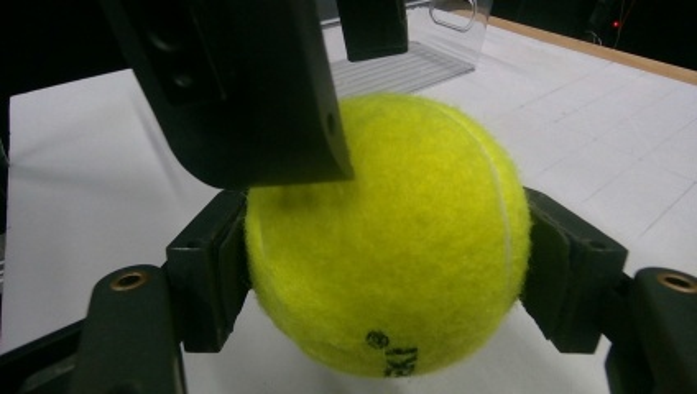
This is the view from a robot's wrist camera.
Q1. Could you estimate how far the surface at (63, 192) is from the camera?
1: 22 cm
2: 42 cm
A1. 1

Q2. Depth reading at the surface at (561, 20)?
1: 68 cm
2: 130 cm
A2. 2

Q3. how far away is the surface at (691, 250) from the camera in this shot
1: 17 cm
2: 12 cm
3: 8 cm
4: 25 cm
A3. 1

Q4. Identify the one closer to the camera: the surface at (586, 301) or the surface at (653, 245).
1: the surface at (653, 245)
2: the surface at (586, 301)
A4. 2

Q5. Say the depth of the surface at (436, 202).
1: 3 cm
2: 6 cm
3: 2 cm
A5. 2

